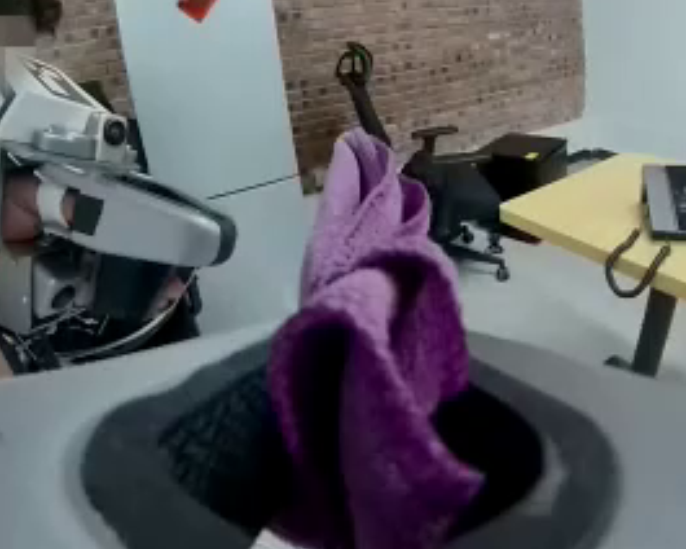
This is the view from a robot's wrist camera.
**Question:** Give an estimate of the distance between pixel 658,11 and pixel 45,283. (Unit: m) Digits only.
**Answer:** 3.166

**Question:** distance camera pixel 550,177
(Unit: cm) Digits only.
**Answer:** 184.9

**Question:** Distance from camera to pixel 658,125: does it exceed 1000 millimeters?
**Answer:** Yes

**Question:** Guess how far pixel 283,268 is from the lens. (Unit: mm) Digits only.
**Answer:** 1594

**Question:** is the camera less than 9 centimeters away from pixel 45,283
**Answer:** No

